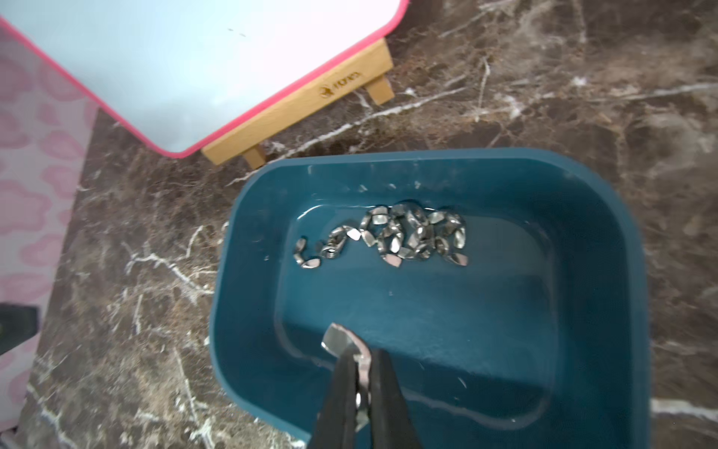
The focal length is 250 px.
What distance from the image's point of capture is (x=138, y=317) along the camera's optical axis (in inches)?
13.20

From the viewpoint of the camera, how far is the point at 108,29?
0.189m

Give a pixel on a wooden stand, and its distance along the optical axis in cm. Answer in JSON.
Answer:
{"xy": [294, 109], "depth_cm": 21.6}

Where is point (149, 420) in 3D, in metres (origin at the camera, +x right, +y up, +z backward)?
(-0.241, -0.212, -0.292)

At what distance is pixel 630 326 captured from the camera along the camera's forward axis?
0.102 m

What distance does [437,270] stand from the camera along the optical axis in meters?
0.194

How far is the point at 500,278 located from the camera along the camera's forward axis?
0.580 ft

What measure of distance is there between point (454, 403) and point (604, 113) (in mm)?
213

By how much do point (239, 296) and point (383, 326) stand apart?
0.121m

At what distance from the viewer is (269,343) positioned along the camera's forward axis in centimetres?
22.6

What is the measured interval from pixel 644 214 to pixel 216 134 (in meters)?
0.341

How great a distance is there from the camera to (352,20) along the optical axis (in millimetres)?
187

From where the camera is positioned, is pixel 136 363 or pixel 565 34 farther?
pixel 136 363

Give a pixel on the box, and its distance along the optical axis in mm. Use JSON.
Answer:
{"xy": [249, 295], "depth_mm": 217}

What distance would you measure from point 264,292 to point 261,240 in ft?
0.151

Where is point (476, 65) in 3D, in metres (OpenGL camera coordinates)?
(0.103, 0.127, -0.214)

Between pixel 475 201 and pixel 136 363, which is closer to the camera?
pixel 475 201

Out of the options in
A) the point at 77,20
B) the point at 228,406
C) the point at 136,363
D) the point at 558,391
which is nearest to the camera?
the point at 558,391

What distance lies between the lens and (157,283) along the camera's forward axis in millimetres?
332
